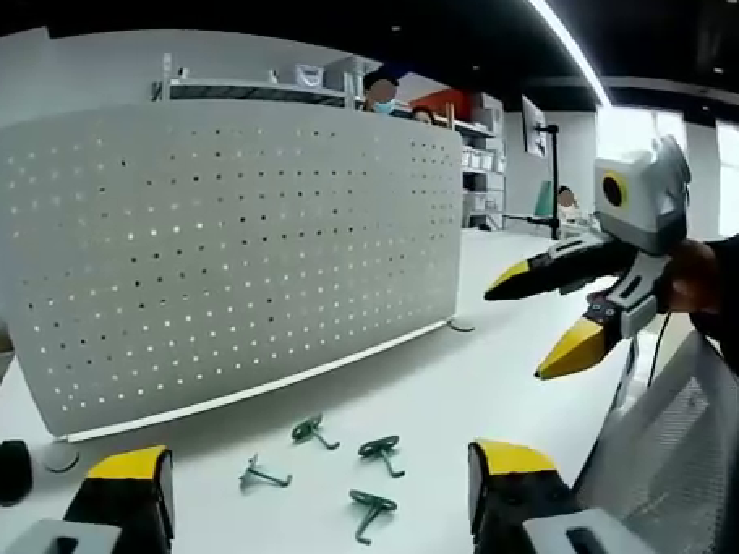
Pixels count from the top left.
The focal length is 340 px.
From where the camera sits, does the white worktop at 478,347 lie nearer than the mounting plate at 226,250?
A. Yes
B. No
B
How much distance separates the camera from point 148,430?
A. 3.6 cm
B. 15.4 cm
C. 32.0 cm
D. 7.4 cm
C
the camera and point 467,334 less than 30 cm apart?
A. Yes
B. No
B
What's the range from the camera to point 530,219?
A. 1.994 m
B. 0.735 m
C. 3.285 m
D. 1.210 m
A
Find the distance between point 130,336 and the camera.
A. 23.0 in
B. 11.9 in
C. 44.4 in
B
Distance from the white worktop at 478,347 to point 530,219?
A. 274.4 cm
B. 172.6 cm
B
